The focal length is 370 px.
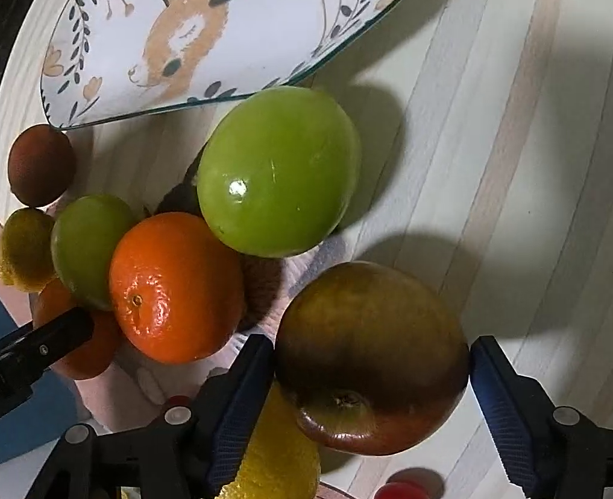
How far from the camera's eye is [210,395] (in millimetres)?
84

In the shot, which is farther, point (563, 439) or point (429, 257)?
point (429, 257)

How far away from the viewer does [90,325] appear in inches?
6.94

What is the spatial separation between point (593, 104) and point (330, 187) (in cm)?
11.2

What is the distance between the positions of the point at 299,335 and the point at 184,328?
54mm

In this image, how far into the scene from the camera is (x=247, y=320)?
0.173 m

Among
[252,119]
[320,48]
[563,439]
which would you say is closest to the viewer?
[563,439]

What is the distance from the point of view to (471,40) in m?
0.125

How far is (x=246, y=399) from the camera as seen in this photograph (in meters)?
0.089

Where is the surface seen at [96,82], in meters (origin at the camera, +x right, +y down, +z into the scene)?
(-0.148, -0.109, 0.206)

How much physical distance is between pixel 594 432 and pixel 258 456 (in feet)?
0.357

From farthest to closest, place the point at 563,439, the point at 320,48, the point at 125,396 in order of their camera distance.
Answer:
the point at 125,396 > the point at 320,48 > the point at 563,439

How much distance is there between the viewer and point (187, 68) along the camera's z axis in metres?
0.170

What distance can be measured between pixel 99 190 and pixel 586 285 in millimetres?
269

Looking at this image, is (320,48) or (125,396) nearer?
(320,48)

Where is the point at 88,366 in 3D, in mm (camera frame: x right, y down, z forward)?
(-131, 67, 185)

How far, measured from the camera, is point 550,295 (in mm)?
120

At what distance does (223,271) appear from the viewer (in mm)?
141

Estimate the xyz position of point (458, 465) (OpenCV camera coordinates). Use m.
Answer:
(0.064, 0.098, 0.137)

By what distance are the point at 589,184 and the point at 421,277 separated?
0.078m

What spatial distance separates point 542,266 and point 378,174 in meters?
0.074

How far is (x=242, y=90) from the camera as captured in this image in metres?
0.137

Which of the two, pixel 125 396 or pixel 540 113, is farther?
pixel 125 396
